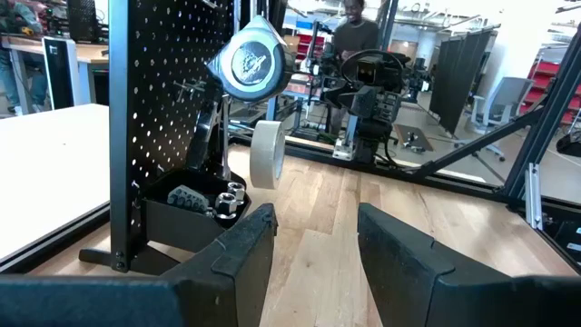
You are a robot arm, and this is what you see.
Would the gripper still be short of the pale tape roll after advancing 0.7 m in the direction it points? nope
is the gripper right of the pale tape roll yep
